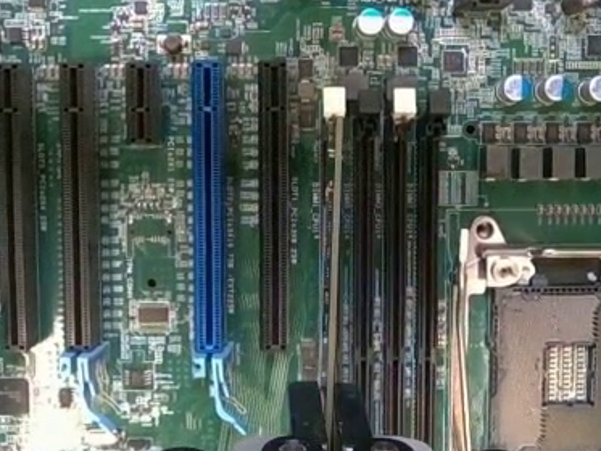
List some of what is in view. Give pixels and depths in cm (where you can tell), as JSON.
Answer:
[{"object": "open processor socket", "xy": [569, 363], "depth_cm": 21.0}, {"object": "white latch", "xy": [334, 102], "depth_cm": 18.5}, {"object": "ram", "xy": [334, 269]}]

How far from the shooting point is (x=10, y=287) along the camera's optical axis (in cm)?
19.4

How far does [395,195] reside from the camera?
202mm

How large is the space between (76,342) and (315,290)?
77mm

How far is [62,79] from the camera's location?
19.0 centimetres

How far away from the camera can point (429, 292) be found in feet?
0.675

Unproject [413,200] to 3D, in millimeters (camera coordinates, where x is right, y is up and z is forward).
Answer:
(36, 8, 204)

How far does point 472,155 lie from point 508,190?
16mm

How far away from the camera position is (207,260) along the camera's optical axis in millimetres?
197

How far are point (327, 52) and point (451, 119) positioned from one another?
4.5 cm

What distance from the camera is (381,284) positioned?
0.674ft

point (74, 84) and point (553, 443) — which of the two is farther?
point (553, 443)

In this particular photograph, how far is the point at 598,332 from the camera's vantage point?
0.209 m

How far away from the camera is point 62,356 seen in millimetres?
191

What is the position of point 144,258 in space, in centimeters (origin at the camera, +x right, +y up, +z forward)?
(-5.1, -1.1, 20.5)

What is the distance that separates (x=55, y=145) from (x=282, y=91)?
7.6 cm
